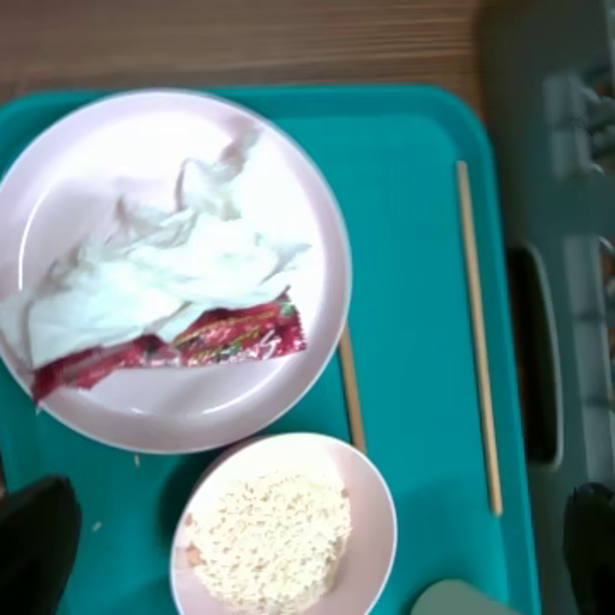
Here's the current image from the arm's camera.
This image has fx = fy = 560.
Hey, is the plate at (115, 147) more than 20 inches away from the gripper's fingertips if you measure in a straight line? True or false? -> false
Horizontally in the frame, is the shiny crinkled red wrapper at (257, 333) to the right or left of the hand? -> left
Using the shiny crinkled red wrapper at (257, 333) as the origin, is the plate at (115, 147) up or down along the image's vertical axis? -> up
